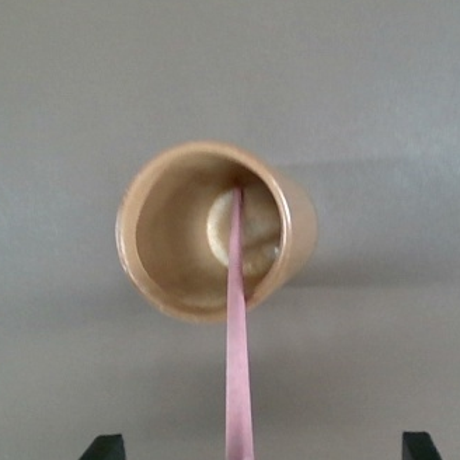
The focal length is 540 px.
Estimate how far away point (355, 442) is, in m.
0.37
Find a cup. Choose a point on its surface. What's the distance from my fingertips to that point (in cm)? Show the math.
Where the fingertips would meet: at (263, 449), depth ~ 16.4 cm
Cup: at (173, 222), depth ~ 31.5 cm
Forward = object depth - fingertip depth = 31.5 - 16.4 = 15.1 cm
Right of the fingertips ~ -6.2 cm
Down from the fingertips ~ -7.7 cm
Total distance = sqrt(forward**2 + right**2 + down**2) = sqrt(15.1**2 + (-6.2)**2 + (-7.7)**2) = 18.0 cm
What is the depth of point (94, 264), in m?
0.39
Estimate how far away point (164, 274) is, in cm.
28.2
